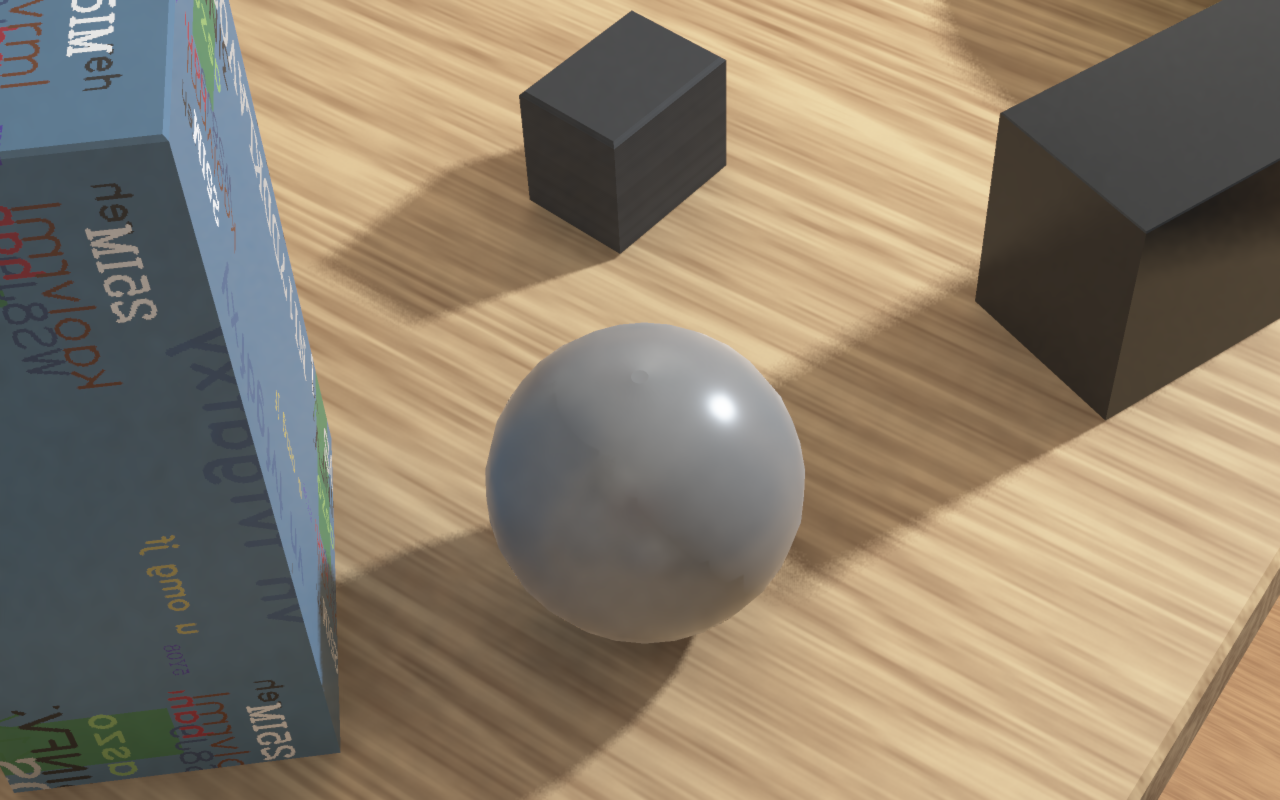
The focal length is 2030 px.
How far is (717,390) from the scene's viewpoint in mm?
401

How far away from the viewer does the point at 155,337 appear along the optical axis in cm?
32.3

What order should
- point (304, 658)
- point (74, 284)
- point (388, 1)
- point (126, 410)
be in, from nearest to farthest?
1. point (74, 284)
2. point (126, 410)
3. point (304, 658)
4. point (388, 1)

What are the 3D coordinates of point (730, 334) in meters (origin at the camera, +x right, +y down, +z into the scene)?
(0.022, -0.016, 0.496)

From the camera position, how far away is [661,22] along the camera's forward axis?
1.886ft

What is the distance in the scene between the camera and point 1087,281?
45.4 centimetres

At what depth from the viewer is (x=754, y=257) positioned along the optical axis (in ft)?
1.683

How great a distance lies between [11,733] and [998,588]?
20.9 centimetres

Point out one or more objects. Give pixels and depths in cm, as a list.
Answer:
- ball [645,482]: 39.1 cm

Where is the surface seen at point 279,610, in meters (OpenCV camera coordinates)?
(-0.068, 0.040, 0.382)

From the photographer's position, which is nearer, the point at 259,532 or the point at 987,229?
the point at 259,532

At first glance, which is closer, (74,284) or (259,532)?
(74,284)

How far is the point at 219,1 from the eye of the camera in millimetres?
366

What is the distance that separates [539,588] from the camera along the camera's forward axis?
1.343 feet

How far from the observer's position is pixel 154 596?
0.374 m

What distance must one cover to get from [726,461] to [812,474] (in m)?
0.075

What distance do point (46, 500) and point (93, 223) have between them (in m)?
0.067

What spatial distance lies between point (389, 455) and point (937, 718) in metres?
0.142
